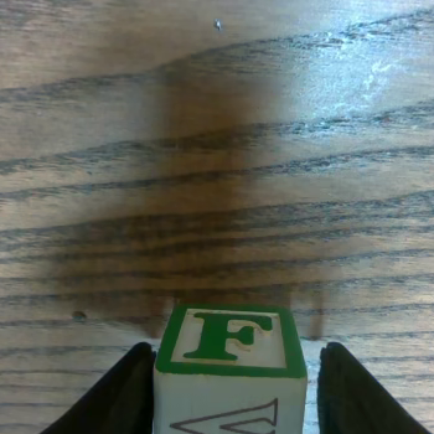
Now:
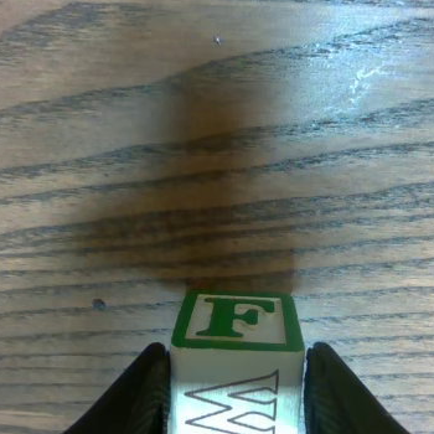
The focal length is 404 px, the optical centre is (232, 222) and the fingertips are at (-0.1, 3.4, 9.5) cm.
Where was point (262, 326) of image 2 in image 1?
[258, 347]
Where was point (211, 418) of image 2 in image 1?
out of view
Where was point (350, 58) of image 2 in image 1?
[365, 50]
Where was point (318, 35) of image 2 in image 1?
[330, 23]
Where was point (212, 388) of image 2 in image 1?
[201, 420]
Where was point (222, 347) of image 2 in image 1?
[213, 373]
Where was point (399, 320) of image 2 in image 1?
[409, 339]
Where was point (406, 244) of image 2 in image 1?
[419, 257]
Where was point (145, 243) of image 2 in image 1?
[132, 250]
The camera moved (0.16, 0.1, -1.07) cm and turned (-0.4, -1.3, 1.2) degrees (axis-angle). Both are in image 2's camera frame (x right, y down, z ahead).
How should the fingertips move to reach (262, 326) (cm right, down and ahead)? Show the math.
Match in image 1: (258, 347)
Lens distortion: small
Without the rotation = (258, 347) rotated by (0.4, 1.3, -1.2) degrees = (270, 343)
Shift in y = 343 - 326 = 17 px
Pixels from centre = 343 - 222 = 121 px
Depth = (focal length × move down - pixels from centre × move ahead) / shift = (404 × 0.1 - 121 × (-1.07)) / 17 = (40.4 - (-129.47)) / 17 = 169.87 / 17 = 10.0 cm
Right of the camera = (x - centre x) × depth / focal length = (262 - 232) × 10.0 / 404 = 0.7 cm
Down from the camera = (y - centre y) × depth / focal length = (326 - 222) × 10.0 / 404 = 2.6 cm
From the fingertips = (right, down, depth) - fingertips = (0.7, 2.6, 10.0) - (-0.1, 3.4, 9.5) = (0.8, -0.8, 0.5) cm
Between the fingers? maybe
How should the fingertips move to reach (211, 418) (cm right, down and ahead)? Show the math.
Match in image 1: out of view, so can't triangulate
Depth ≈ 8.7 cm
Right of the camera = (x - centre x) × depth / focal length = (211 - 232) × 8.7 / 404 = -0.5 cm
Down from the camera = (y - centre y) × depth / focal length = (418 - 222) × 8.7 / 404 = 4.2 cm
From the fingertips = (right, down, depth) - fingertips = (-0.5, 4.2, 8.7) - (-0.1, 3.4, 9.5) = (-0.4, 0.8, -0.8) cm
Between the fingers? yes
